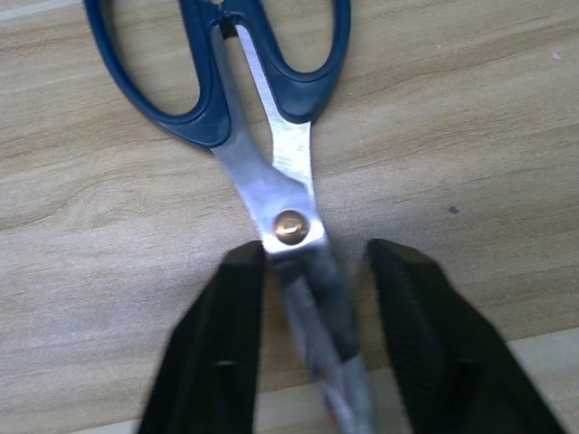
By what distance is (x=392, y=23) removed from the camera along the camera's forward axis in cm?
11.7

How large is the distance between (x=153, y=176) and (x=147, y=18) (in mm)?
55

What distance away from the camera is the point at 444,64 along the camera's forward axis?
0.379 ft

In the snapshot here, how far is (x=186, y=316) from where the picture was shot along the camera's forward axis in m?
0.077

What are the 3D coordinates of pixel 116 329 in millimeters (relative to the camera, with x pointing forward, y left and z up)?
(109, 53, -34)

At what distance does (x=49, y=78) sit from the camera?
0.119 meters

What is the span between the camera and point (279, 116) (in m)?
0.108

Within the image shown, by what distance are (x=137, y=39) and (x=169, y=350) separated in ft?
0.335

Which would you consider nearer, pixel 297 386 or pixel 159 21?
pixel 297 386

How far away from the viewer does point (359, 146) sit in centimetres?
11.3

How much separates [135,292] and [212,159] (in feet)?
0.156

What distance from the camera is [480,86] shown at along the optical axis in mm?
114

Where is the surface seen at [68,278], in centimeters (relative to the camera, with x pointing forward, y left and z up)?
(11.1, 7.0, -1.9)

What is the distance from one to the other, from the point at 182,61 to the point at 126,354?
0.311 feet

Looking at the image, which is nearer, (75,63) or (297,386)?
(297,386)

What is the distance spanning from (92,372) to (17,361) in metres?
0.024

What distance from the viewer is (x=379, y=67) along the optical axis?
116 mm

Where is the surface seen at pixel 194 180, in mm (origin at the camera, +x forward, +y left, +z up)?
(113, 30, 12)

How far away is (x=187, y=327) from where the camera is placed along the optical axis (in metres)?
0.074

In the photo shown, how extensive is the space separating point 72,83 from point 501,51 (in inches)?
5.60
